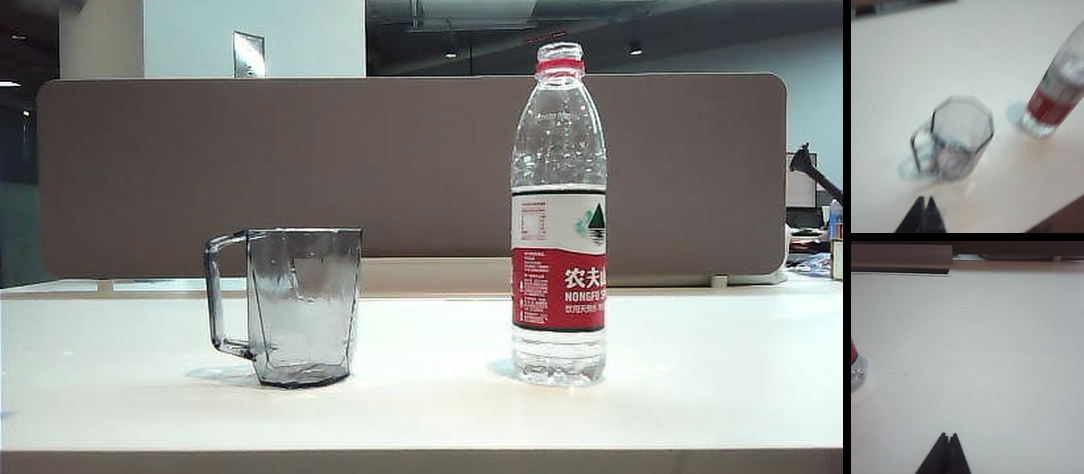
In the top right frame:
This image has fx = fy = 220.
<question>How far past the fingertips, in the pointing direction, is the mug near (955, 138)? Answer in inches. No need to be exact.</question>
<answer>10 inches</answer>
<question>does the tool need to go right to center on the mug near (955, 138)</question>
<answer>yes</answer>
